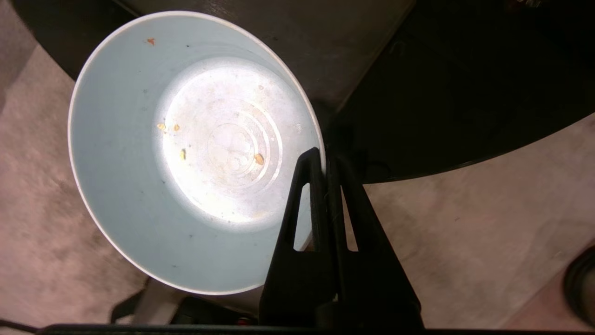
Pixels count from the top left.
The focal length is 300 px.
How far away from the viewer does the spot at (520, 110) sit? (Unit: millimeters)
307 mm
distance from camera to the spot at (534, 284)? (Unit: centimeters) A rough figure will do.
73 cm
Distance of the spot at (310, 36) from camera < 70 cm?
yes
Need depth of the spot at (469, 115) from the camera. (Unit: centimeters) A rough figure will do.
32 cm
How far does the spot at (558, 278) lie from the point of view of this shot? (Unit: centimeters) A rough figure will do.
72 cm
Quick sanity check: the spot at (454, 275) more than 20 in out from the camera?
yes
